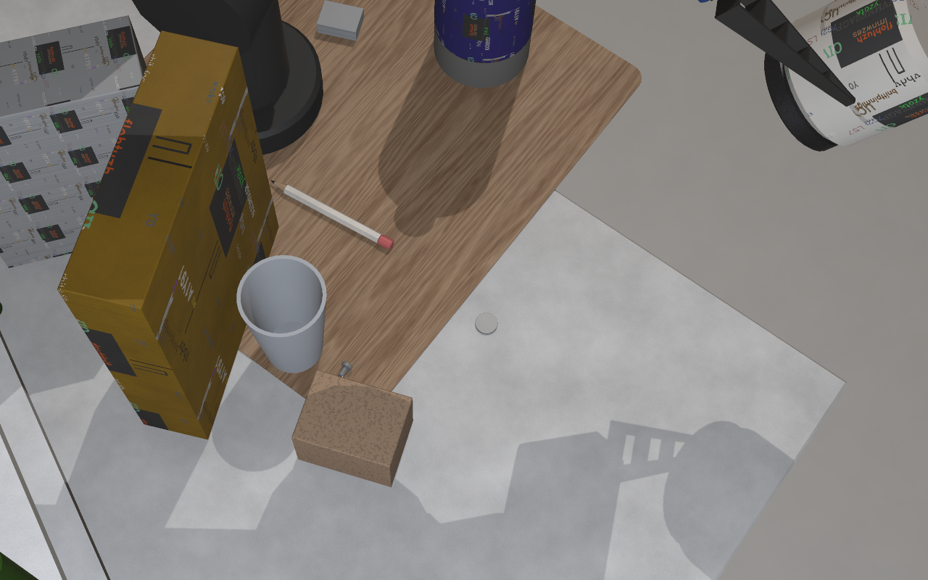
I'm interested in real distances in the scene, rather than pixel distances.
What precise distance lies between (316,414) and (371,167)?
256 millimetres

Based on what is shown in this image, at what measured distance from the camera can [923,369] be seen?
1.875 m

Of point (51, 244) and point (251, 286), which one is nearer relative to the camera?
point (251, 286)

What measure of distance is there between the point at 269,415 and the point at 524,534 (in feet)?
0.740

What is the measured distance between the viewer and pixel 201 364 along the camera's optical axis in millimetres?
948

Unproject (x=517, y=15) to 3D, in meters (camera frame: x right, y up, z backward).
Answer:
(0.045, 0.231, -1.078)

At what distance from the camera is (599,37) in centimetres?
209.3

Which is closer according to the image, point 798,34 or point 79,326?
point 798,34

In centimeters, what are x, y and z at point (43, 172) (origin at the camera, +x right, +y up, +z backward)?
(-31.6, 8.8, -96.3)

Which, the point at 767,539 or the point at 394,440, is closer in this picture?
the point at 394,440

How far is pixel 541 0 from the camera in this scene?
211.9 cm

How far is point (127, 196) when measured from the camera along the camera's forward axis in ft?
2.651

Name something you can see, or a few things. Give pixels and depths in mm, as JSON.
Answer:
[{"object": "box", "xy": [175, 235], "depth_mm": 813}]

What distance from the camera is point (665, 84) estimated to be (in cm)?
206.0

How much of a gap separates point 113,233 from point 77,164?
194 mm

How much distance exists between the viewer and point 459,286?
3.558 ft

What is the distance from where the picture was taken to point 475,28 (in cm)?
108.2

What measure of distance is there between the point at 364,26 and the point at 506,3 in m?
0.185
